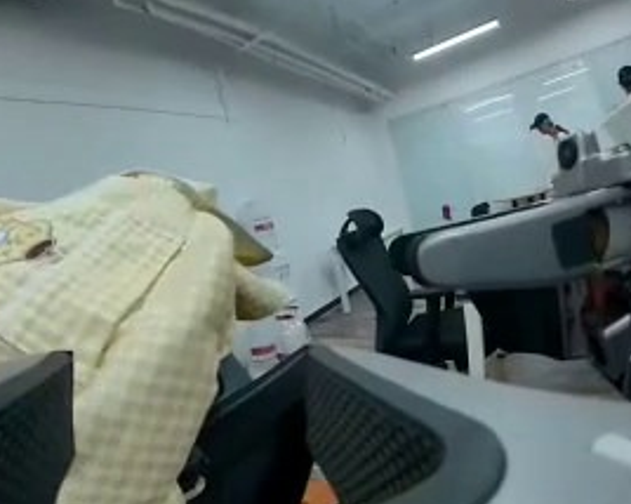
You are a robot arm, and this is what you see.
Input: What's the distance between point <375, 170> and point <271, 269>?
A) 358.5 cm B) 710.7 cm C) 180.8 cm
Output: A
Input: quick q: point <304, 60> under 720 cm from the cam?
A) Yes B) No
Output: A
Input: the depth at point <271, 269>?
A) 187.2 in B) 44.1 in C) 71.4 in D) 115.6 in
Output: D
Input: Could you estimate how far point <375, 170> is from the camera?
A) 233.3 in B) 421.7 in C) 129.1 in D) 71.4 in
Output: A
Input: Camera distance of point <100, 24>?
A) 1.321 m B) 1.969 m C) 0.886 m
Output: B
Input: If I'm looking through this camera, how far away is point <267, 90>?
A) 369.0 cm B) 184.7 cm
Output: A
